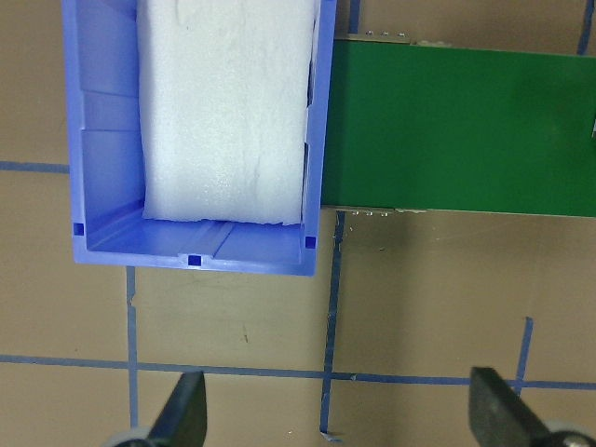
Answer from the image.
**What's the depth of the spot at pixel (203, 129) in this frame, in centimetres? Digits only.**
43.8

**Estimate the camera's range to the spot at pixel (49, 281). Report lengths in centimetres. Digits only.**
50.8

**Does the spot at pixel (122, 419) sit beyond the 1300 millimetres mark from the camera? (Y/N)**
N

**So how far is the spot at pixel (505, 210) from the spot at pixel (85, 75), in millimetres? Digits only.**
388

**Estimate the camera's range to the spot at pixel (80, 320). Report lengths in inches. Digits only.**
20.5

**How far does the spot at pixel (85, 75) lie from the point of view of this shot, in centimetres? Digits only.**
33.6

